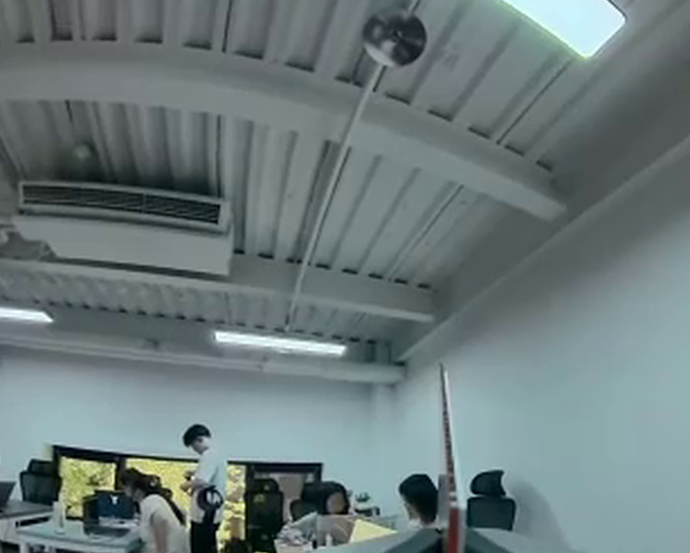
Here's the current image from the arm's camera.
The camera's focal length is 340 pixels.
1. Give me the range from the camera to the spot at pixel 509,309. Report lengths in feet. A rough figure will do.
7
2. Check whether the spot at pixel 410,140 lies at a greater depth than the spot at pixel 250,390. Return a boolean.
false
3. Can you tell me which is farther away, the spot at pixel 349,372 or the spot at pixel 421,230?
spot at pixel 349,372
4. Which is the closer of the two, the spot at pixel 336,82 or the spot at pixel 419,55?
spot at pixel 419,55
